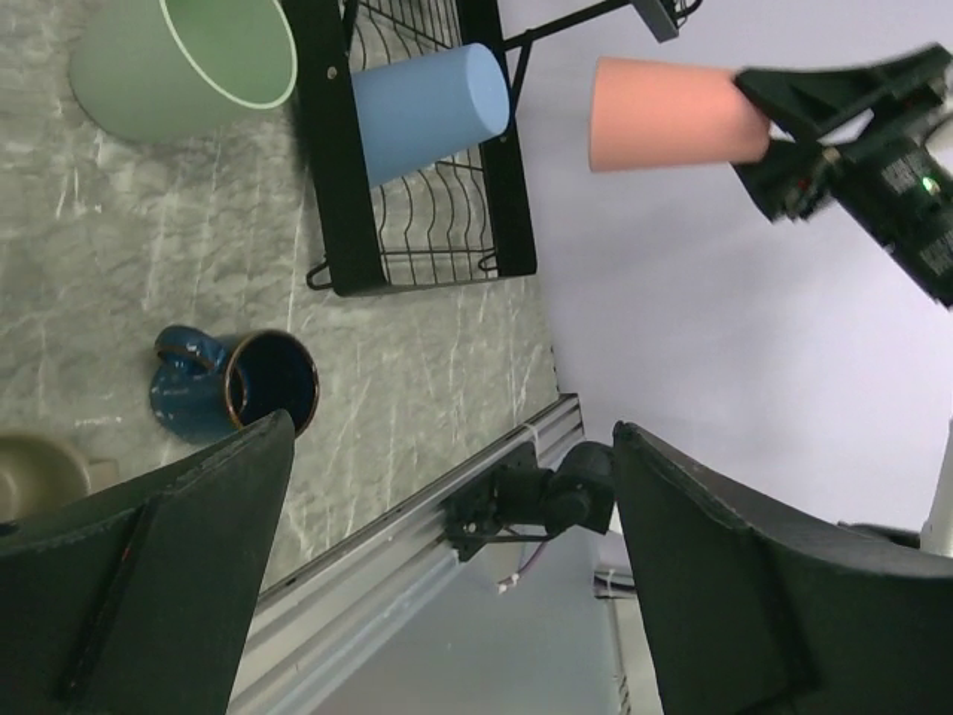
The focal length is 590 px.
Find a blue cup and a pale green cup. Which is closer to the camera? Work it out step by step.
Blue cup: at (435, 105), depth ≈ 39.2 cm
Pale green cup: at (164, 70), depth ≈ 26.7 cm
Comparison: 26.7 < 39.2
Closer: pale green cup
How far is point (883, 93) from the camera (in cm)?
36.9
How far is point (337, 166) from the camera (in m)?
0.411
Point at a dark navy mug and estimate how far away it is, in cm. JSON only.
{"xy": [224, 383], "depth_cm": 29.2}
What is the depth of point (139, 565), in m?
0.083
